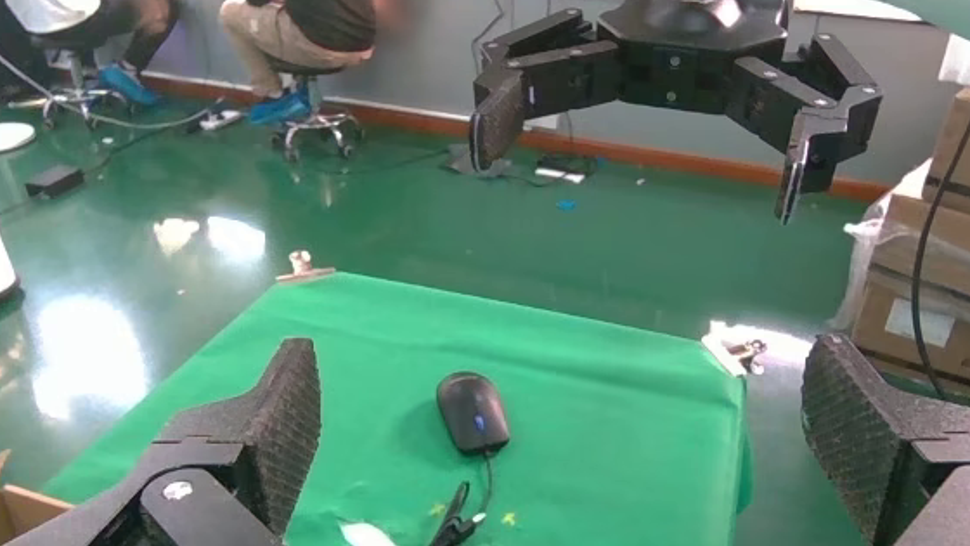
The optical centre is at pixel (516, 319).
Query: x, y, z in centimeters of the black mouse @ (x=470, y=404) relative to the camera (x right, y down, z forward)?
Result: (-4.4, 8.2, 72.8)
